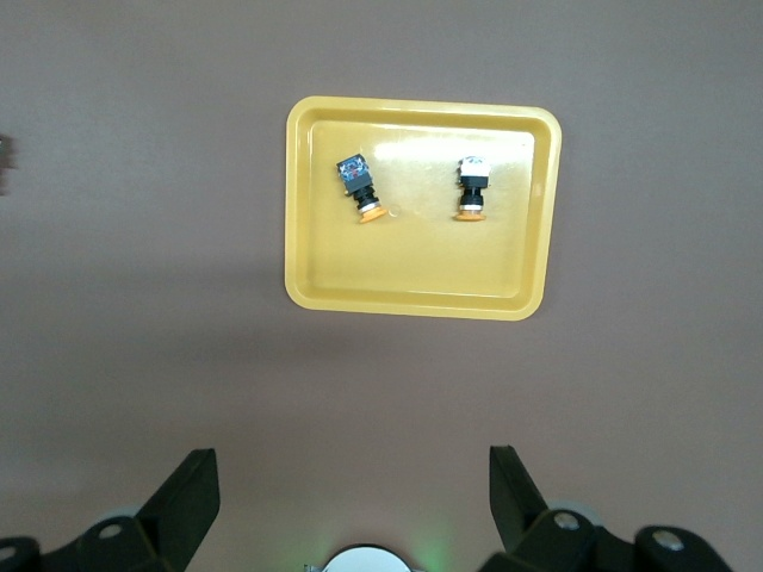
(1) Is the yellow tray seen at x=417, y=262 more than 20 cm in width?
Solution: Yes.
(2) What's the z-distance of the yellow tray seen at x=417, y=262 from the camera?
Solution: 61.2 cm.
